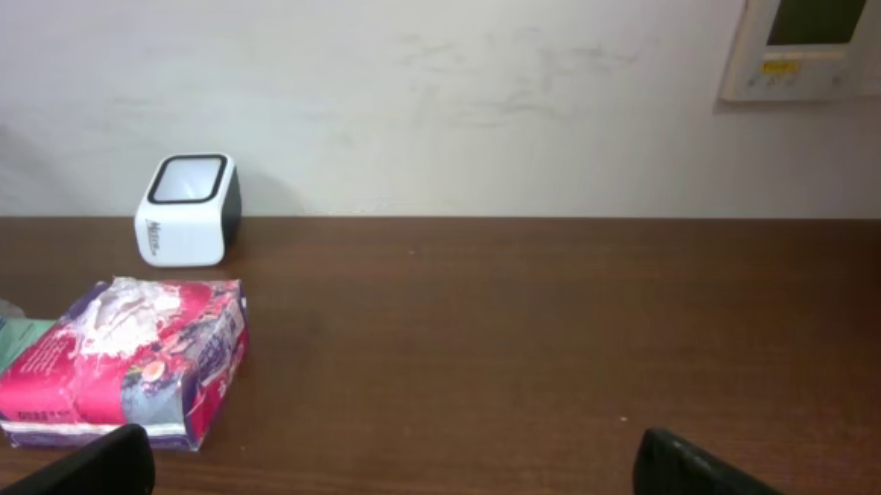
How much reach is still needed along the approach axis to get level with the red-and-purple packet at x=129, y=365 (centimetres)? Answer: 16.9
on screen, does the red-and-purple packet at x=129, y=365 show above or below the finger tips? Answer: above
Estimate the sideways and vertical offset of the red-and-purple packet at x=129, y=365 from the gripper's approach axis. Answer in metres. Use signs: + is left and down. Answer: 0.156, 0.101
